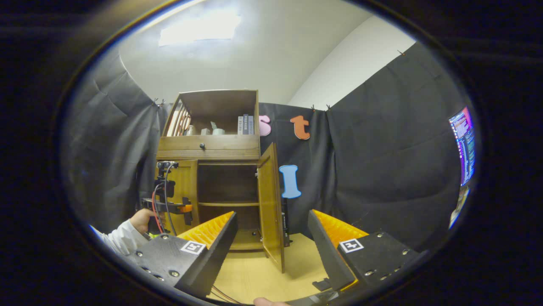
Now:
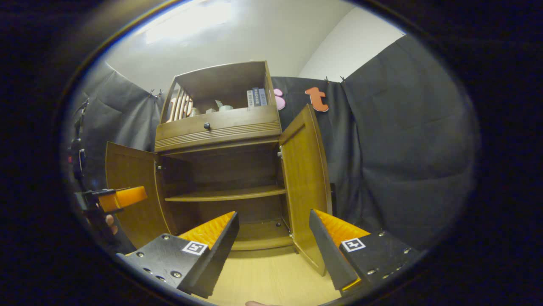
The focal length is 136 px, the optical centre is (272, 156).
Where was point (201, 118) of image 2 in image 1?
[198, 138]
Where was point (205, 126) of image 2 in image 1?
[200, 146]
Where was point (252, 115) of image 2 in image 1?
[238, 141]
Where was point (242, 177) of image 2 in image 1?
[225, 191]
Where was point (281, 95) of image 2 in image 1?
[268, 122]
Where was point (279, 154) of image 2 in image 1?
[256, 174]
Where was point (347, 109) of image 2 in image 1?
[327, 137]
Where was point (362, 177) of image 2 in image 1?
[335, 199]
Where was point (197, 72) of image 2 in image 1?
[198, 93]
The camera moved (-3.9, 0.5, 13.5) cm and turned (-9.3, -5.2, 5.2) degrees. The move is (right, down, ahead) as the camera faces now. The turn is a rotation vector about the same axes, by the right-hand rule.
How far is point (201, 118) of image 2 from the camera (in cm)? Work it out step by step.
Match in image 1: (198, 138)
Lens distortion: too large to triangulate
Estimated depth ≈ 48.0 cm
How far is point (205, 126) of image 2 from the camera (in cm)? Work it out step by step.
Match in image 1: (200, 146)
Lens distortion: too large to triangulate
Estimated depth ≈ 45.6 cm
